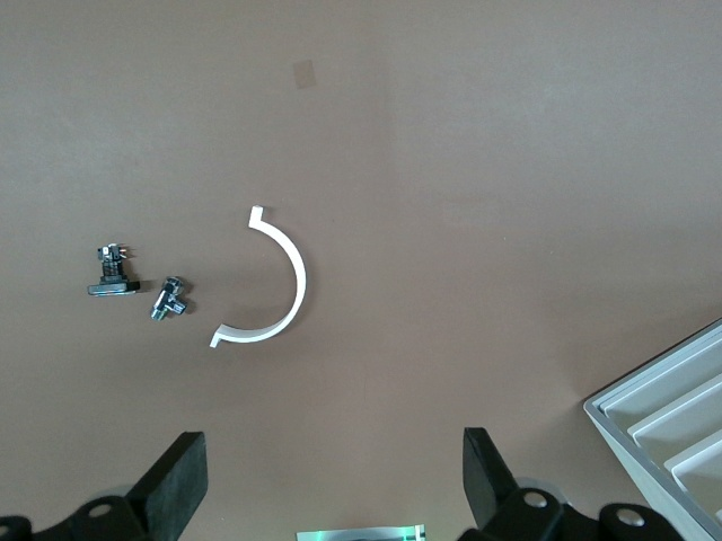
the spot at column 113, row 115 z-depth:
527 mm.
distance between the spot at column 404, row 70 and the spot at column 251, row 193:
236 mm.
the spot at column 554, row 33 z distance from camera:
499 mm.
the spot at column 172, row 71 distance to camera:
515 mm.
